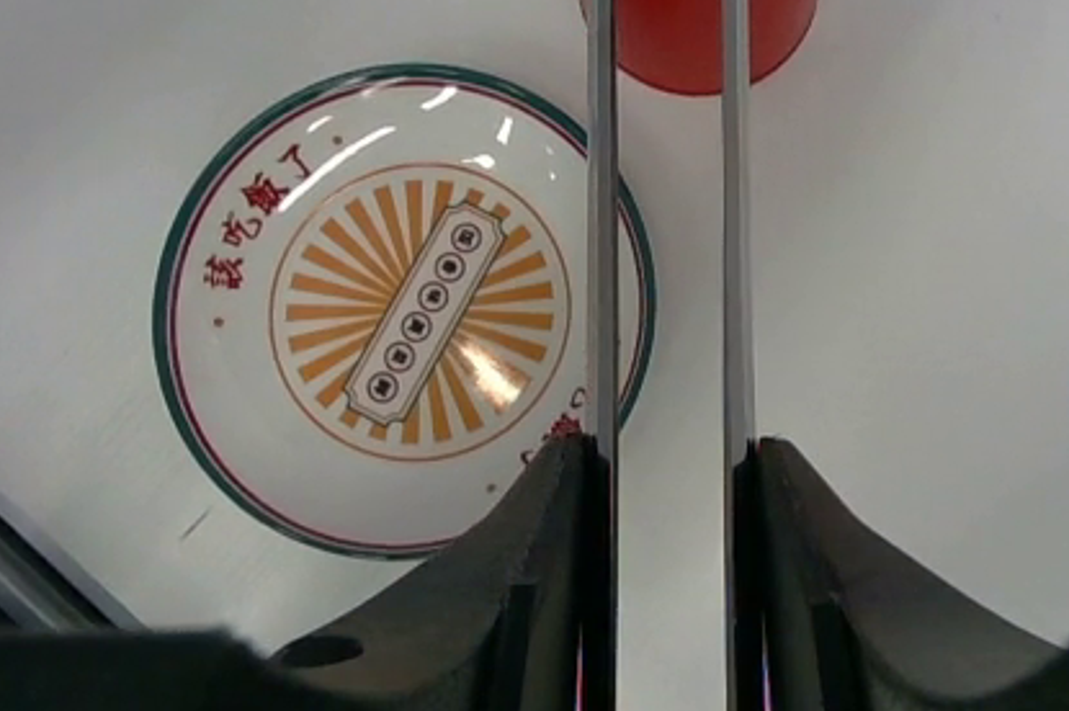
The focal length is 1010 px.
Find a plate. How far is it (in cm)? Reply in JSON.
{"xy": [369, 292], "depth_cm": 41.7}
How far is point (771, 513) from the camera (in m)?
0.115
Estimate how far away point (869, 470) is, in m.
0.413
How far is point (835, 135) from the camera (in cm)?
43.4
